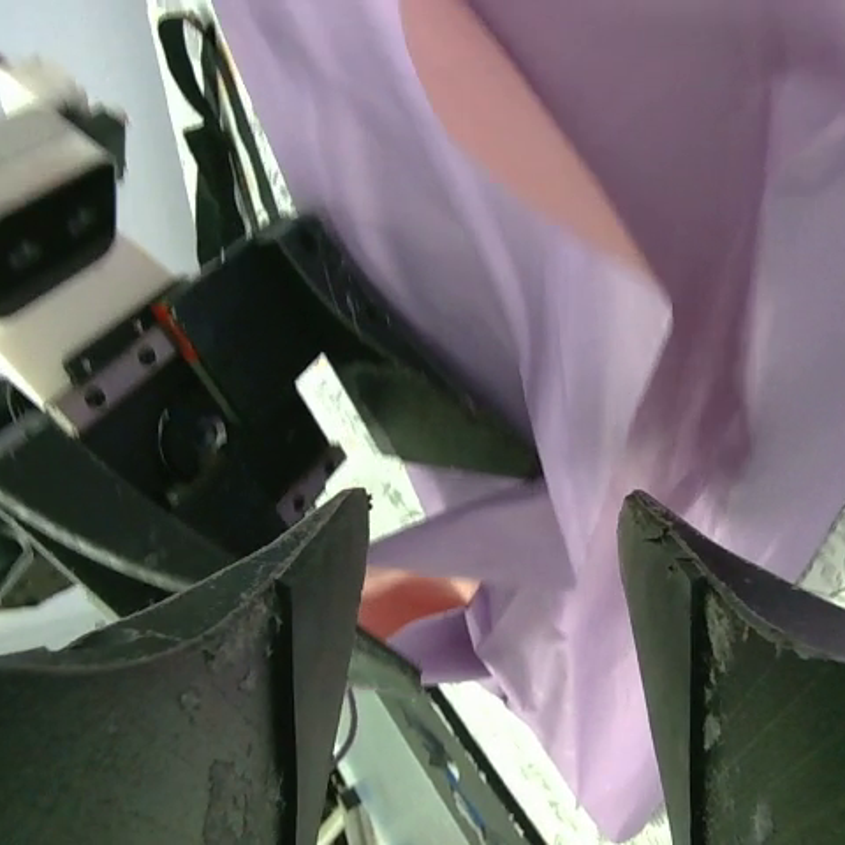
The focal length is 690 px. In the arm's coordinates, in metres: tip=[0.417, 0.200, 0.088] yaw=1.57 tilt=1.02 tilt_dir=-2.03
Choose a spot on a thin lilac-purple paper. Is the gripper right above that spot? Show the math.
Thin lilac-purple paper: pixel (817, 166)
Where the gripper would land: (709, 418)
Error right in the image ~ 0.016 m
Error up in the image ~ 0.066 m
Image right, in the arm's axes = (cos(yaw), sin(yaw)) = (cos(1.57), sin(1.57)) = (0.001, 1.000)
Image up, in the arm's axes = (-sin(yaw), cos(yaw)) = (-1.000, 0.001)
Move = error right * image right + error up * image up = 0.016 * (0.001, 1.000) + 0.066 * (-1.000, 0.001) = (-0.066, 0.016) m
New position = tip + move = (0.417, 0.200) + (-0.066, 0.016) = (0.351, 0.216) m
Length of the move = sqrt((-0.066)**2 + 0.016**2) = 0.068 m
Lined up (within 0.02 m)? 0.068 >= 0.02, so no
